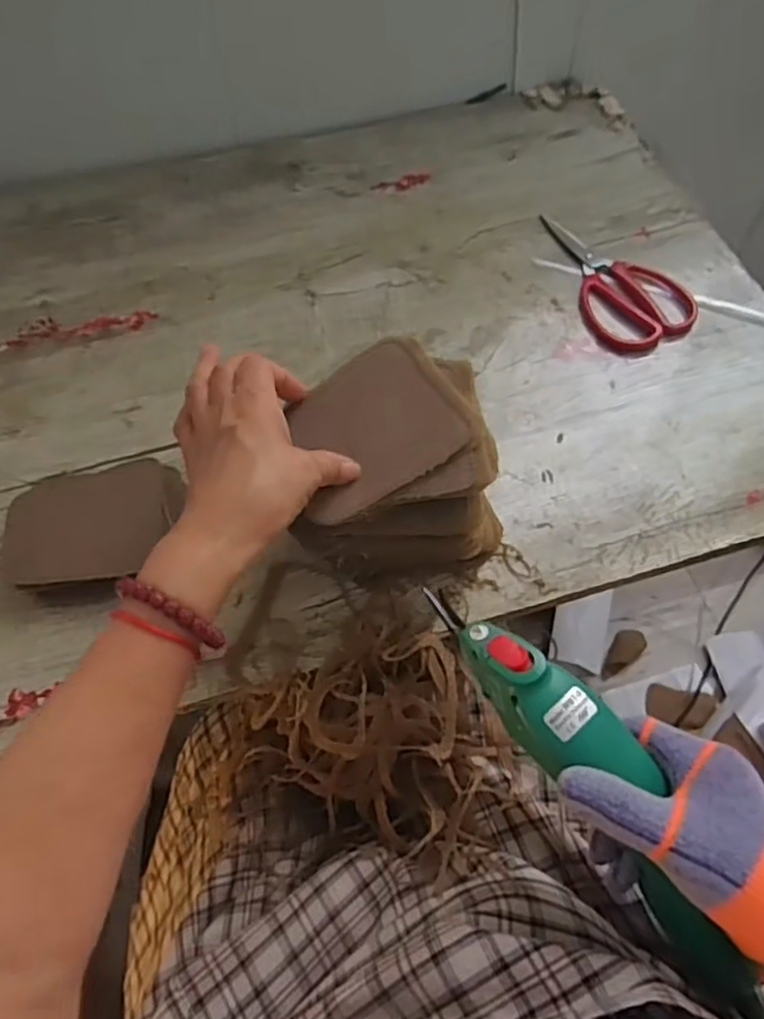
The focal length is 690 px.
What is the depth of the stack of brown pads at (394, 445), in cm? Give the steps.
Endpoints: (394, 337), (394, 579)
Actual size: about 16.4 cm
Apparent size = 579 - 337 = 242 px
Depth = focal length * actual size / apparent size = 690 * 16.4 / 242 = 46.8 cm
